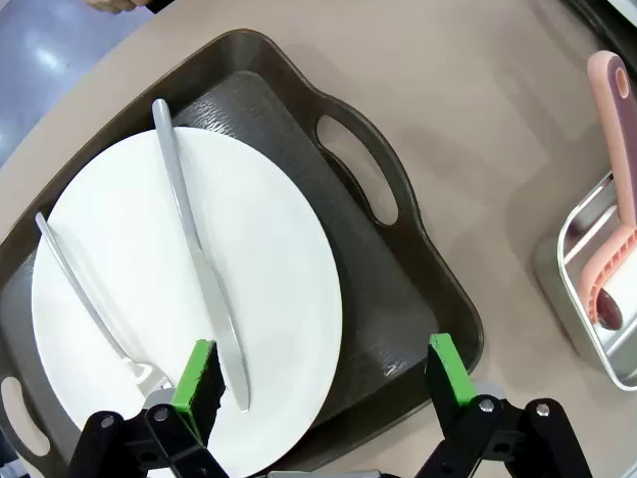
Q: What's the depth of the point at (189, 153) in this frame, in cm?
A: about 23.9 cm
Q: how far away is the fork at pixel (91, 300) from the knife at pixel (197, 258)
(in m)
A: about 0.100 m
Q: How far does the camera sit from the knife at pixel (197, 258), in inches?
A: about 9.2 in
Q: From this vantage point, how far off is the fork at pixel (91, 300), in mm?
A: about 243 mm
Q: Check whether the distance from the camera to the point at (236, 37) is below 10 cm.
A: no
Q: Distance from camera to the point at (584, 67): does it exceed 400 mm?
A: no
